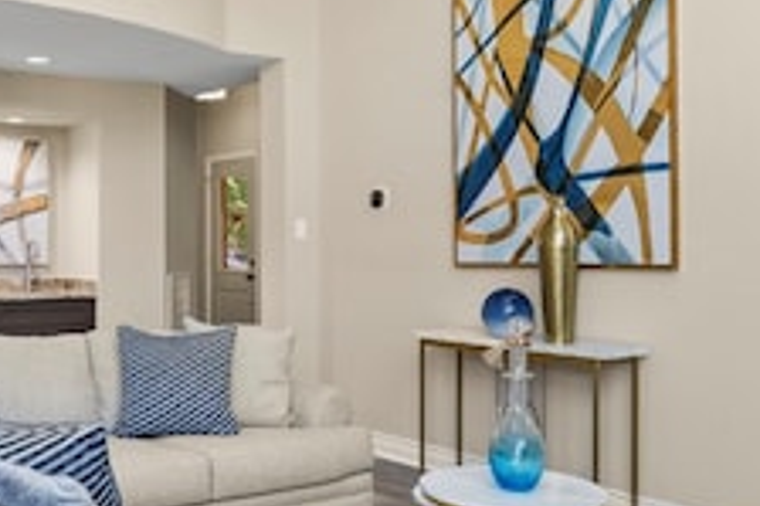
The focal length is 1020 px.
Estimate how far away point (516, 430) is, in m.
2.77
